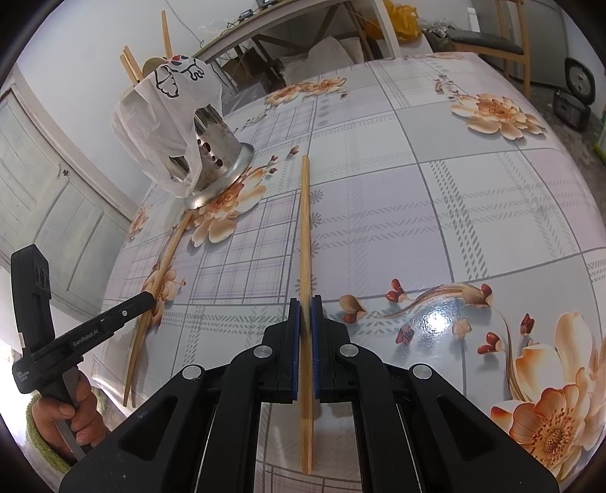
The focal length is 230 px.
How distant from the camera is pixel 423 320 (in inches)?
3.99

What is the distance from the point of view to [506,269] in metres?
0.09

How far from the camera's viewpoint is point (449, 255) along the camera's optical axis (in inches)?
4.41

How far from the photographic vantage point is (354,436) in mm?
82

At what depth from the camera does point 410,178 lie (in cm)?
15.1

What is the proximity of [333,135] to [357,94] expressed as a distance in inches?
4.14

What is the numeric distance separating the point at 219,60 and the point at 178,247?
1.80 meters

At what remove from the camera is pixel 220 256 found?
19.1cm

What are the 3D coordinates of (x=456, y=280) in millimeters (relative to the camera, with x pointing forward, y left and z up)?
(103, -76, -16)

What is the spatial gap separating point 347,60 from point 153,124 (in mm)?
1372

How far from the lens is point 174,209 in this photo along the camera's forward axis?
0.30 m

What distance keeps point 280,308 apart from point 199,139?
196mm

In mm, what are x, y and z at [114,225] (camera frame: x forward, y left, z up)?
(1272, 1453, 181)

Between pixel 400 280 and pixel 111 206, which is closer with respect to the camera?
pixel 400 280

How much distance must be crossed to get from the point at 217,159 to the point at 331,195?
0.15m

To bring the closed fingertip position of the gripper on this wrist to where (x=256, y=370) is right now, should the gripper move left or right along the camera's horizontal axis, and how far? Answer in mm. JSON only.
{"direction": "left", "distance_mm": 19}

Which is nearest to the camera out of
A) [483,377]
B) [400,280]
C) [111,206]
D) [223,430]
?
[223,430]

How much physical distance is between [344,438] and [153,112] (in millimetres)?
281

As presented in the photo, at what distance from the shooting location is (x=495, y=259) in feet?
0.32

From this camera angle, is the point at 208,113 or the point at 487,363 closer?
the point at 487,363

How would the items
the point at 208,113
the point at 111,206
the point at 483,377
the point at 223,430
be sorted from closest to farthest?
the point at 223,430, the point at 483,377, the point at 208,113, the point at 111,206

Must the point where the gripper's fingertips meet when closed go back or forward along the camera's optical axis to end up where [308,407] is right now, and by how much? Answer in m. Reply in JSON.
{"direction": "back", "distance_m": 0.031}

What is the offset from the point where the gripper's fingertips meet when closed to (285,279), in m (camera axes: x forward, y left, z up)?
(0.021, 0.017, 0.017)

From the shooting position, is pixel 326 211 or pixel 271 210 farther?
pixel 271 210

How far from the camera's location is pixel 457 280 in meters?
0.10

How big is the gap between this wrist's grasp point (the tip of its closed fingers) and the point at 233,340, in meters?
0.06

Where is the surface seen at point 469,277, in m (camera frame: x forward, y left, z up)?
(0.101, -0.083, -0.015)
